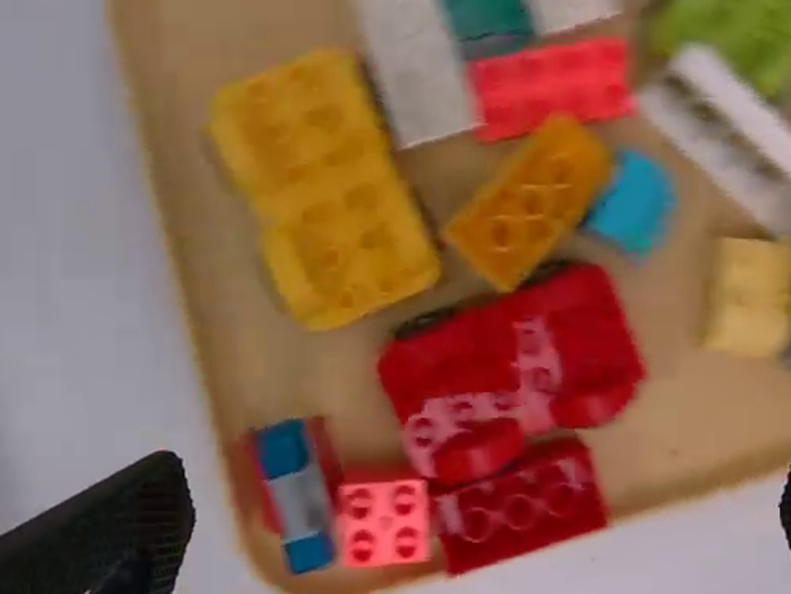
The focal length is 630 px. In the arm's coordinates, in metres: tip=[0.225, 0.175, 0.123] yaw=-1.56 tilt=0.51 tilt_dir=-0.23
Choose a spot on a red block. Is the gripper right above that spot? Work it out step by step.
Red block: pixel (580, 79)
Going straight down, the gripper lands at: (441, 367)
Gap right in the picture ≈ 0.054 m
Gap up in the picture ≈ 0.109 m
Picture right, in the arm's axes = (cos(yaw), sin(yaw)) = (cos(-1.56), sin(-1.56)) = (0.011, -1.000)
Picture up, in the arm's axes = (-sin(yaw), cos(yaw)) = (1.000, 0.011)
Move = gap right × picture right + gap up × picture up = 0.054 × (0.011, -1.000) + 0.109 × (1.000, 0.011) = (0.110, -0.053) m
New position = tip + move = (0.225, 0.175) + (0.110, -0.053) = (0.335, 0.122) m
Length of the move = √(0.110² + (-0.053)²) = 0.122 m
Lined up (within 0.02 m)? 0.122 ≥ 0.02, so no
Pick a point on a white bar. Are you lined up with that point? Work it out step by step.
White bar: pixel (413, 52)
Going straight down, the gripper lands at: (441, 367)
Gap right in the picture ≈ -0.010 m
Gap up in the picture ≈ 0.117 m
Picture right, in the arm's axes = (cos(yaw), sin(yaw)) = (cos(-1.56), sin(-1.56)) = (0.011, -1.000)
Picture up, in the arm's axes = (-sin(yaw), cos(yaw)) = (1.000, 0.011)
Move = gap right × picture right + gap up × picture up = -0.010 × (0.011, -1.000) + 0.117 × (1.000, 0.011) = (0.117, 0.011) m
New position = tip + move = (0.225, 0.175) + (0.117, 0.011) = (0.342, 0.186) m
Length of the move = √(0.117² + 0.011²) = 0.118 m
Lined up (within 0.02 m)? 0.118 ≥ 0.02, so no
